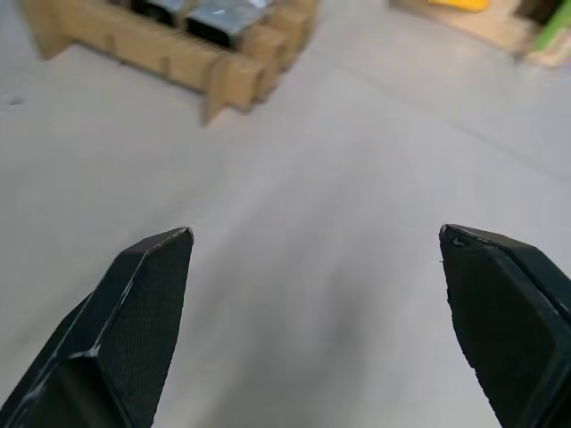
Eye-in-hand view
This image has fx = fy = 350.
distance from camera to the spot at pixel (517, 254)?
About 7.1cm.
Could you check which is nearer to the camera, the spot at pixel (125, 32) or the spot at pixel (250, 333)?
The spot at pixel (250, 333).
Guess how far the spot at pixel (132, 78) is from the lens.
About 26.4cm.
40cm — is the spot at pixel (307, 268) closer than that to the camera? True or false?
True.
Depth of the spot at pixel (470, 52) from the viewer?
About 37.8cm.
What is the distance between the camera and the spot at pixel (166, 101)?
About 25.8cm.
